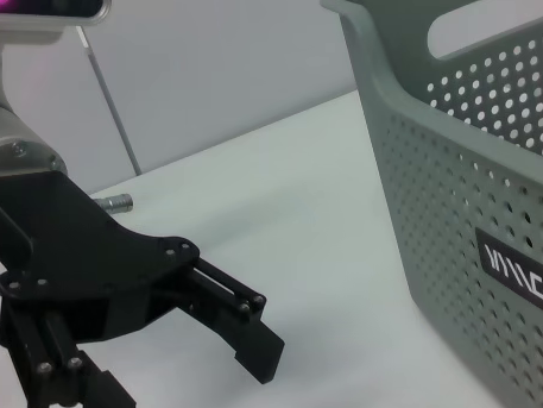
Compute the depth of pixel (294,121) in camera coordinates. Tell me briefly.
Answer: Pixel (294,121) appears at a camera distance of 77.1cm.
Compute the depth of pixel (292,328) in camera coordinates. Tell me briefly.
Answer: Pixel (292,328) appears at a camera distance of 45.2cm.
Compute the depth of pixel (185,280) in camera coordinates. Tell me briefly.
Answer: Pixel (185,280) appears at a camera distance of 31.3cm.
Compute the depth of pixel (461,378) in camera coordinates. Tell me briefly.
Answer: Pixel (461,378) appears at a camera distance of 37.4cm.
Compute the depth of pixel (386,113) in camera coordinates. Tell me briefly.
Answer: Pixel (386,113) appears at a camera distance of 33.9cm.
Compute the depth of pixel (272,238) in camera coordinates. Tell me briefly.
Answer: Pixel (272,238) appears at a camera distance of 56.1cm.
